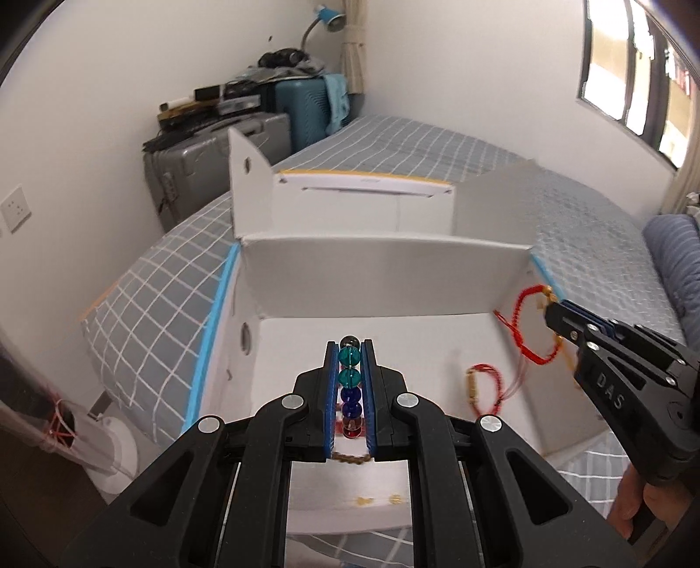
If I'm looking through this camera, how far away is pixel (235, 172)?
23.1 centimeters

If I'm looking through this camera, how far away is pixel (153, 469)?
3.9 centimeters

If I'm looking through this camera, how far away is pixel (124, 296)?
31.8 centimeters

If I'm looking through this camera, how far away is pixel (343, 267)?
27.1 centimeters

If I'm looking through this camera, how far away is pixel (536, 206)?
25.9 centimeters

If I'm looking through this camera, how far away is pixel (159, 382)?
24.5 centimeters

